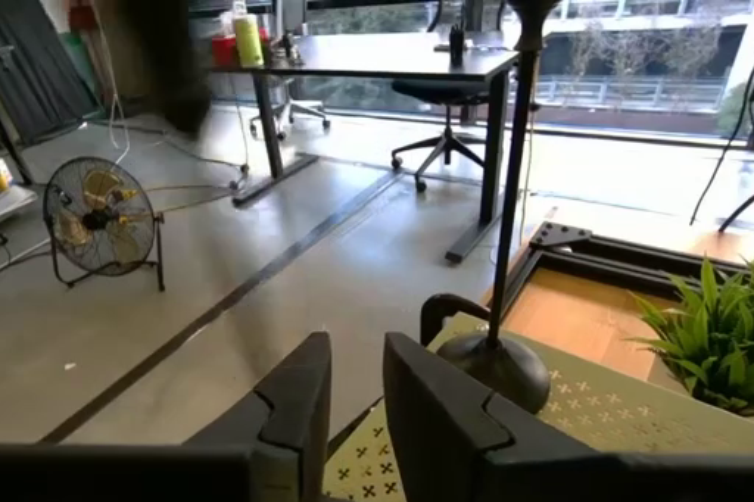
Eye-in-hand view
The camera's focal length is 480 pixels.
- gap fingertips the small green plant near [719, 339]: 33.2 centimeters
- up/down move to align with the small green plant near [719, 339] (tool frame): down 9.5 centimeters
